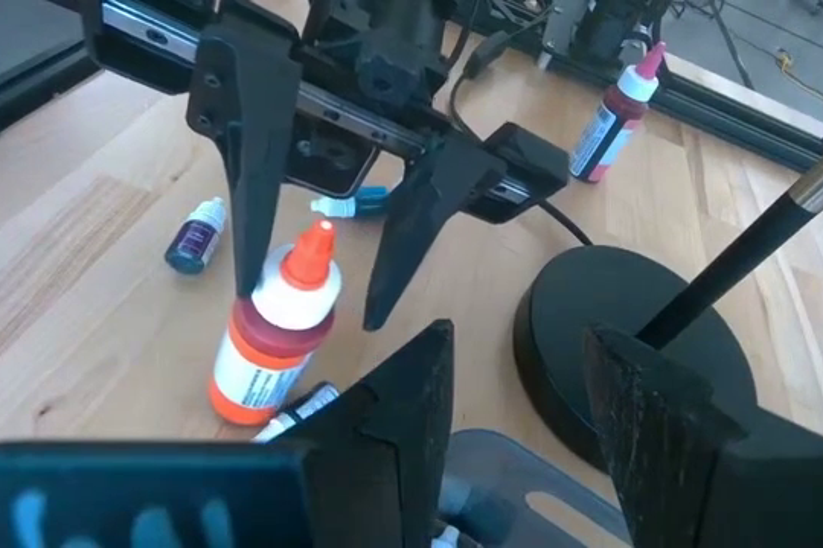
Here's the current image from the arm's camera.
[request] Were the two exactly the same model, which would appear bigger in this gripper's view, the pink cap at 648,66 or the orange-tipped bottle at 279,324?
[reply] the orange-tipped bottle
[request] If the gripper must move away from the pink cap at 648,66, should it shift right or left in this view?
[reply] left
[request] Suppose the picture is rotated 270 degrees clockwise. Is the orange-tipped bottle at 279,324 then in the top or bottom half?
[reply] bottom
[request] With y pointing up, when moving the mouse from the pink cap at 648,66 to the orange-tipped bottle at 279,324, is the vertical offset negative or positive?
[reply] negative
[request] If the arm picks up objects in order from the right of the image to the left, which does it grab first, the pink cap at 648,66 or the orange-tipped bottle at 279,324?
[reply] the pink cap
